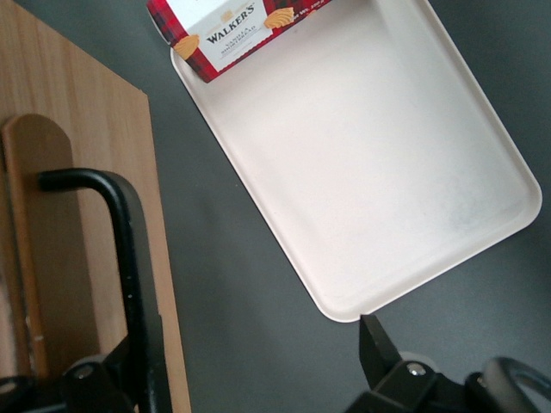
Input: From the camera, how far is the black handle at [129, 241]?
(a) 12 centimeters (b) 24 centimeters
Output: (a)
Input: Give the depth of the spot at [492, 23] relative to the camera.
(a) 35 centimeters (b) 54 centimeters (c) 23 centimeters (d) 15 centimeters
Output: (a)
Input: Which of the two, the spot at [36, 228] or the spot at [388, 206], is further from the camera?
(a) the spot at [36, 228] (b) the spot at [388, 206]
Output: (b)
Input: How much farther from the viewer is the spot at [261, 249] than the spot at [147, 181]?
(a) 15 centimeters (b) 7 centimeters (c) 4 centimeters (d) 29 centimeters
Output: (a)
